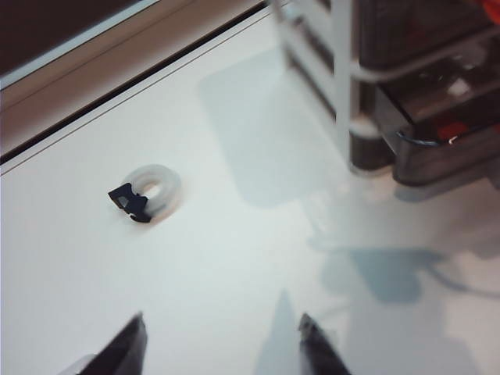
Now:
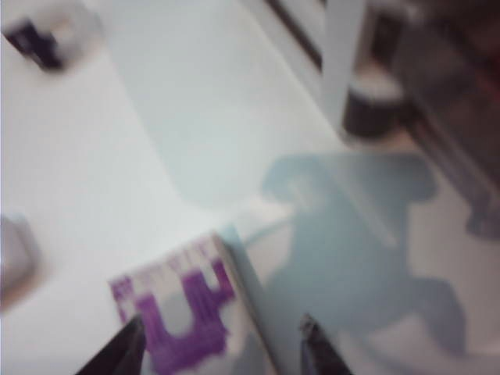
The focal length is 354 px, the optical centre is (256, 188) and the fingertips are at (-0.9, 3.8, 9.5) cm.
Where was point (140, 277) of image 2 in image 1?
out of view
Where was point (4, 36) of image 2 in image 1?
[109, 196]
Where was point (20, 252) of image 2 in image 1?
out of view
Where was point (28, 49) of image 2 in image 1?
[126, 206]
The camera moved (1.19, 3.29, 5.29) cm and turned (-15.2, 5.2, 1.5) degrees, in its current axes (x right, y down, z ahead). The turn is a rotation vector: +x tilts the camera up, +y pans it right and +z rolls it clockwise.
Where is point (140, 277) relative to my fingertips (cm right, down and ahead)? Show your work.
Match in image 1: out of view, so can't triangulate
Estimated depth ≈ 15.5 cm
Right of the camera = (x − centre x) × depth ÷ focal length = (140 − 256) × 15.5 ÷ 354 = -5.1 cm
Down from the camera = (y − centre y) × depth ÷ focal length = (277 − 188) × 15.5 ÷ 354 = 3.9 cm
From the fingertips = (right, down, depth) − fingertips = (-5.1, 3.9, 15.5) − (-0.9, 3.8, 9.5) = (-4.2, 0.1, 6.0) cm
If I closed now, would that point be between the fingertips? no
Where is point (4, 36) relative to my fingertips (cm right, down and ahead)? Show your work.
Match in image 1: (109, 196)
Lens distortion: small
With the camera's turn undone = (109, 196) rotated by (15.2, -5.2, -1.5) degrees = (64, 103)
Parallax in y = 103 − 36 = 67 px
Pixels from centre = 103 − 188 = -85 px
Depth = (focal length × move down − pixels from centre × move ahead) ÷ parallax = (354 × 3.29 − (-85) × 5.29) ÷ 67 = (1164.66 − (-449.65)) ÷ 67 = 1614.31 ÷ 67 = 24.1 cm
Right of the camera = (x − centre x) × depth ÷ focal length = (4 − 256) × 24.1 ÷ 354 = -17.2 cm
Down from the camera = (y − centre y) × depth ÷ focal length = (36 − 188) × 24.1 ÷ 354 = -10.3 cm
From the fingertips = (right, down, depth) − fingertips = (-17.2, -10.3, 24.1) − (-0.9, 3.8, 9.5) = (-16.3, -14.1, 14.6) cm
If I closed now, would that point be between the fingertips? no
